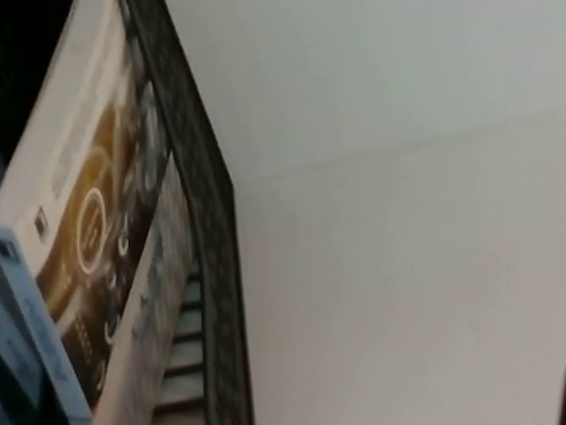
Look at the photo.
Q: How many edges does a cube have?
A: A cube has twelve edges.
Q: Check whether the distance from the camera to point (121, 317) is below 80 cm. Format: JSON
A: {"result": true}
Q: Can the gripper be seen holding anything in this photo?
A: No, nothing can be seen held in the gripper.
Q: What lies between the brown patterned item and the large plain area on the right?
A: A long dark strip lies between them.
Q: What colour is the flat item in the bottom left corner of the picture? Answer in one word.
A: Blue
Q: Depth estimate for the spot located at (86, 229), please. Answer in centimeters. No need to be exact. Format: JSON
A: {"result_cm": 41}
